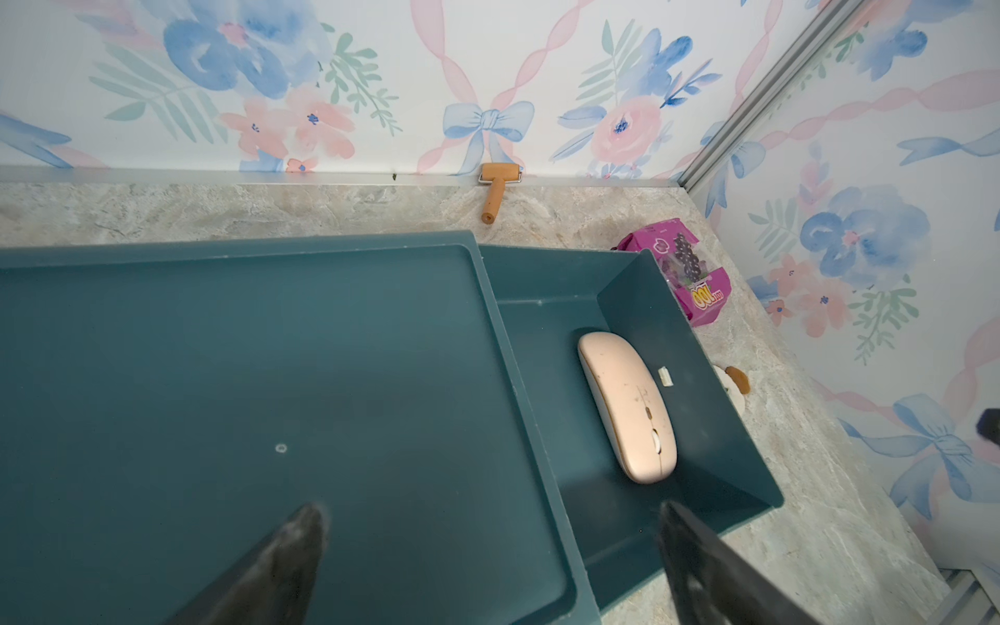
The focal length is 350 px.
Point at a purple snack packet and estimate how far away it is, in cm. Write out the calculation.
Location: (703, 287)
Edges: (642, 228), (721, 308)
Span in the image = sqrt((721 - 642)^2 + (308 - 228)^2) = 112 px
Real span: about 15.9 cm
Distance from the camera = focal length * real span / span in the image = 350 * 15.9 / 112 = 49.7 cm
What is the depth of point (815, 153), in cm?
59.0
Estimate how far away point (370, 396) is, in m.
0.15
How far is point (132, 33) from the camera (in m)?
0.32
